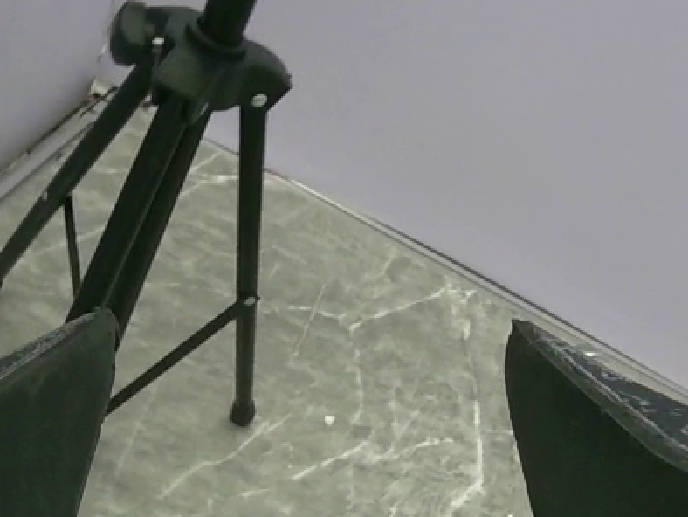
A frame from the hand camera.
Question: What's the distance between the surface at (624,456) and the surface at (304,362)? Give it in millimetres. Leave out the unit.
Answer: 526

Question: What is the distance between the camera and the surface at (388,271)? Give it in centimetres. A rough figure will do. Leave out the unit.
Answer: 75

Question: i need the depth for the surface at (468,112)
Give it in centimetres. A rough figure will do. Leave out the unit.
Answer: 73

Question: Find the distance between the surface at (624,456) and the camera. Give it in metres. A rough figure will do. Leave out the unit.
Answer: 0.09

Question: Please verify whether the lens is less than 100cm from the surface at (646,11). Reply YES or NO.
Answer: YES

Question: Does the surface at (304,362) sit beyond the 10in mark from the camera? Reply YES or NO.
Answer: YES

